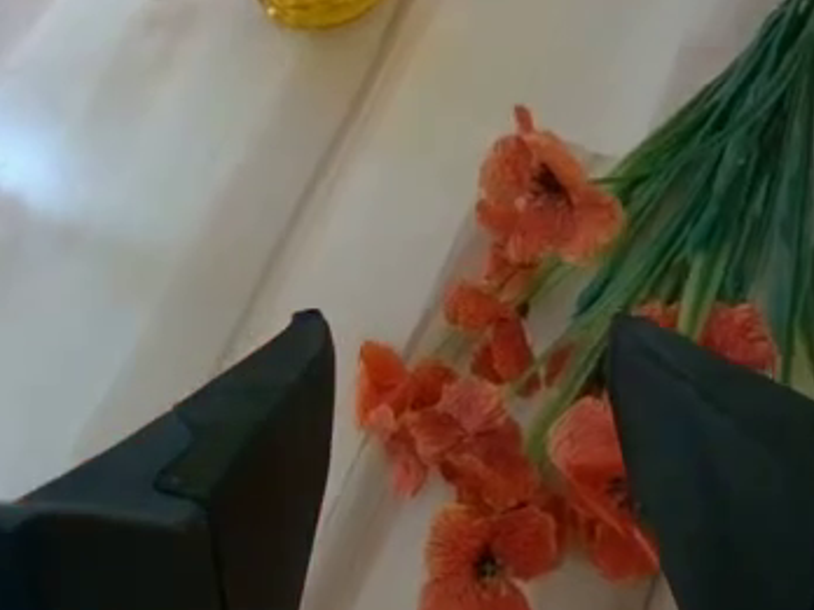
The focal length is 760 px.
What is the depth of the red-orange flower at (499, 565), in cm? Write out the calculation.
Real size ≈ 3.2 cm
Edges: (426, 565), (555, 565)
Apparent size = 555 - 426 = 129 px
Depth = focal length · real size / apparent size = 760 · 3.2 / 129 = 18.9 cm
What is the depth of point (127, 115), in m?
0.295
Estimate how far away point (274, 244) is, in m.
0.254
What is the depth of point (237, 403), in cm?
7.6
